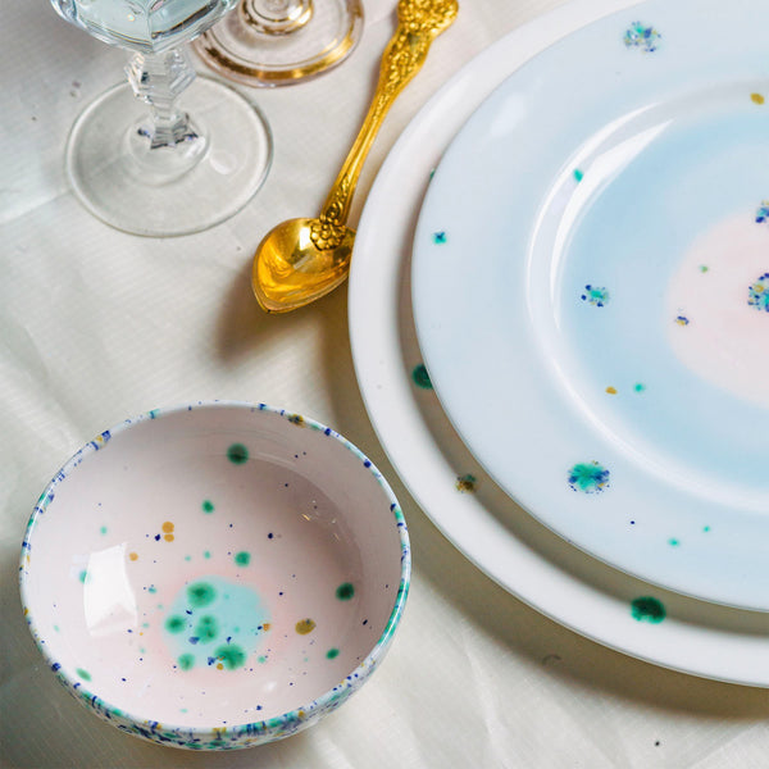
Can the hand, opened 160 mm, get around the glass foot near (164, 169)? yes
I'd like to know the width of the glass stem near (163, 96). approximately 21 mm
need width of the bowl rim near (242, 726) approximately 113 mm
